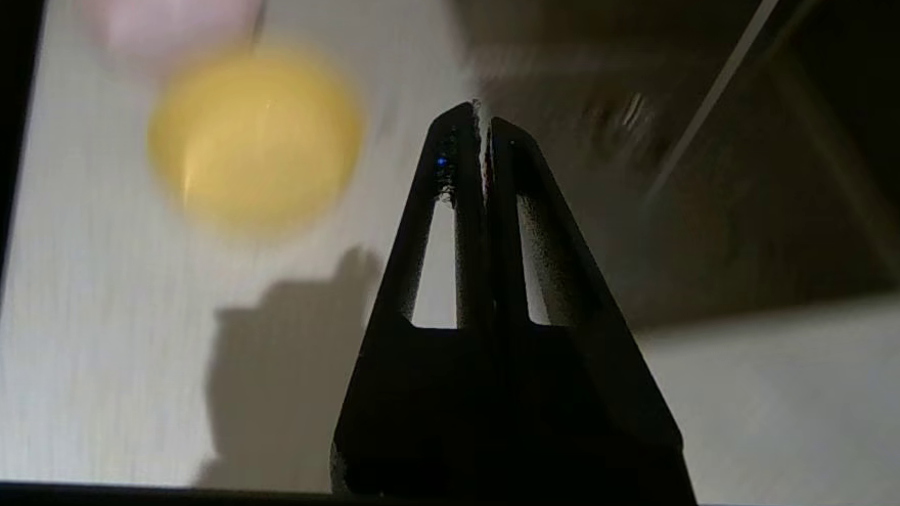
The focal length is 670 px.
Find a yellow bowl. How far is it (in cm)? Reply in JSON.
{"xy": [257, 122], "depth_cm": 41.3}
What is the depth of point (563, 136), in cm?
44.7
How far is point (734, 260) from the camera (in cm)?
41.0
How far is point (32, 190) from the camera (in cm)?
37.7
